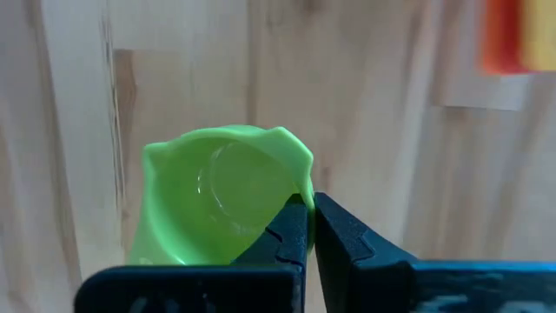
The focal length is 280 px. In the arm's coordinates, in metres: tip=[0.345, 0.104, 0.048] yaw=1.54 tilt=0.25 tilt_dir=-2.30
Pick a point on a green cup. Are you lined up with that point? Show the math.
Green cup: pixel (227, 172)
Where the gripper would land: (320, 171)
Error right in the picture ≈ -0.038 m
Error up in the picture ≈ 0.008 m
Picture right, in the arm's axes = (cos(yaw), sin(yaw)) = (cos(1.54), sin(1.54)) = (0.031, 1.000)
Picture up, in the arm's axes = (-sin(yaw), cos(yaw)) = (-1.000, 0.031)
Move = error right × picture right + error up × picture up = -0.038 × (0.031, 1.000) + 0.008 × (-1.000, 0.031) = (-0.009, -0.038) m
New position = tip + move = (0.345, 0.104) + (-0.009, -0.038) = (0.336, 0.066) m
Length of the move = √((-0.009)² + (-0.038)²) = 0.039 m
Lined up (within 0.02 m)? 0.039 ≥ 0.02, so no
